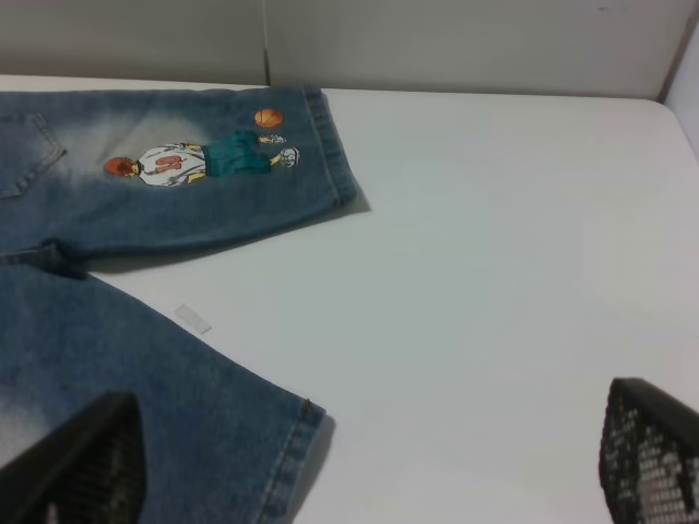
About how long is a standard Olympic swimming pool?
50 metres
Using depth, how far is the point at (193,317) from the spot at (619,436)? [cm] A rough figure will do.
41 centimetres
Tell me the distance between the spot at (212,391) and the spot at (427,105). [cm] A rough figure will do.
38 centimetres
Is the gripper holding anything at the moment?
No, it doesn't appear to be holding anything.
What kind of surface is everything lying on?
A smooth white tabletop
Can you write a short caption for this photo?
Blue denim clothing with a basketball player design lies spread out on a white surface.
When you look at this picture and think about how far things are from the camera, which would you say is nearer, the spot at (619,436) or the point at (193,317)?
The spot at (619,436)
